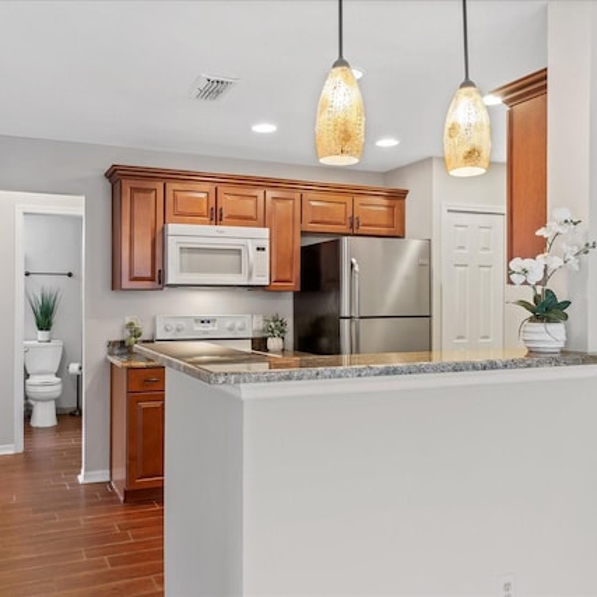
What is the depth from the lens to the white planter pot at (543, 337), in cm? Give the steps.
Edge pixels: (520, 336), (566, 336)
Actual span across the view ≈ 16.1 cm
Apparent span = 566 − 520 = 46 px
Focal length ≈ 610 px
Depth = focal length × actual span / apparent span = 610 × 16.1 / 46 = 213.5 cm
